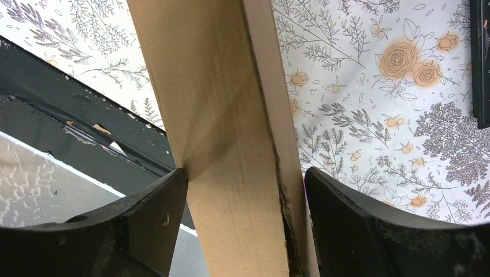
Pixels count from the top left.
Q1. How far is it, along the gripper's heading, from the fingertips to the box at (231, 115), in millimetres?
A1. About 7 mm along the axis.

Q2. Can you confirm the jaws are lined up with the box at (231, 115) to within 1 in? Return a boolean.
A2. false

